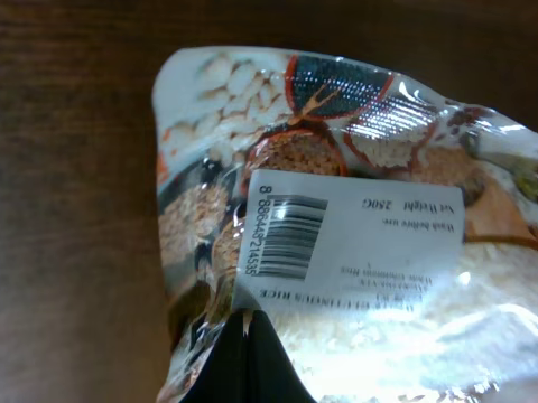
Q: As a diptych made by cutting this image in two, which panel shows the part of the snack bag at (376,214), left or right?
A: right
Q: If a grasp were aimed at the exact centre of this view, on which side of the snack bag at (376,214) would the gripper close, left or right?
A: left
